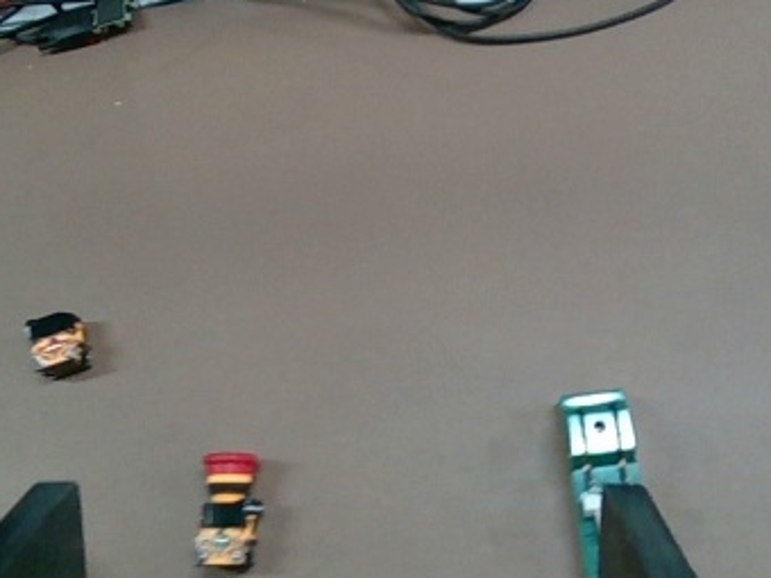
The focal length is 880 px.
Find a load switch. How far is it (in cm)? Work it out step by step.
Pixel: (599, 463)
Opposite edges: (572, 490), (642, 481)
Apparent size = √((642 - 572)² + (490 - 481)²) = 71 px
Actual size ≈ 4.5 cm
Depth = focal length · actual size / apparent size = 880 · 4.5 / 71 = 55.8 cm
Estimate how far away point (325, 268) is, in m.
0.689
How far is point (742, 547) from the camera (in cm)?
56.5
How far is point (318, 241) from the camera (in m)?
0.699
